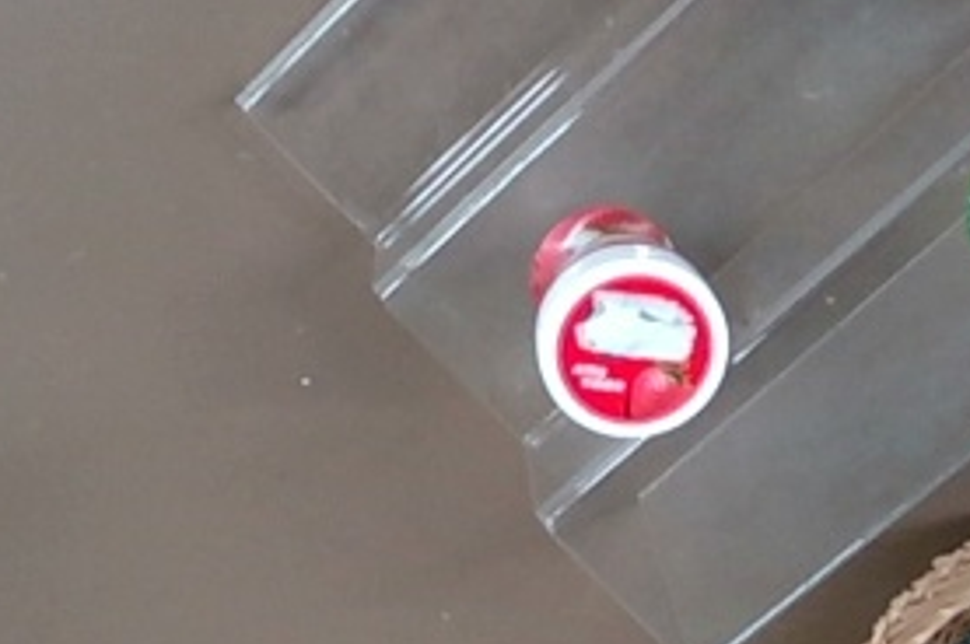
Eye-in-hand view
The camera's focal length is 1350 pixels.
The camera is 21 inches above the table.
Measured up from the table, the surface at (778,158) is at 3 inches.
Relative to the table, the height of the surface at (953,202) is 6 inches.
